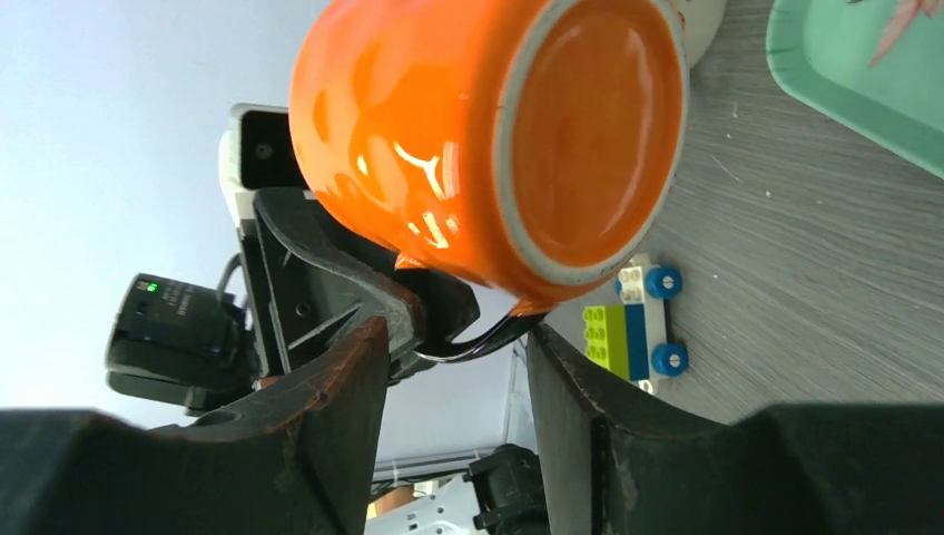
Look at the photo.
Query: After a left-right mirror of this image, would the part of the green tray seen at (883,99) sit in the left or right half?
Result: Left
Query: Would cropping away the right half of the photo leave the part of the green tray seen at (883,99) in it?
Result: No
